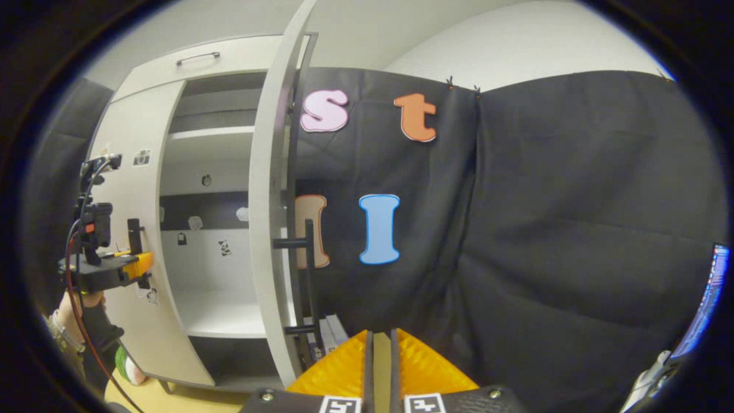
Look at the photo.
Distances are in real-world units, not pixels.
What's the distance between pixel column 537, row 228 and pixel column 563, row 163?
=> 13.3 centimetres
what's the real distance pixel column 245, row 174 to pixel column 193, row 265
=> 36.2 centimetres
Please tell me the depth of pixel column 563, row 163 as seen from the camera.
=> 27.6 centimetres
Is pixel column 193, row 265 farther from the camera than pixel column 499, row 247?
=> yes
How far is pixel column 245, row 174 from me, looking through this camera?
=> 63.2 centimetres
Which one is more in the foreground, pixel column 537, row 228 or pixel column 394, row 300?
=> pixel column 537, row 228
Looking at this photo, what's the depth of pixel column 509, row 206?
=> 36.0 centimetres
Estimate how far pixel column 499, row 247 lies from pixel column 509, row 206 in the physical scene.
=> 8.6 centimetres
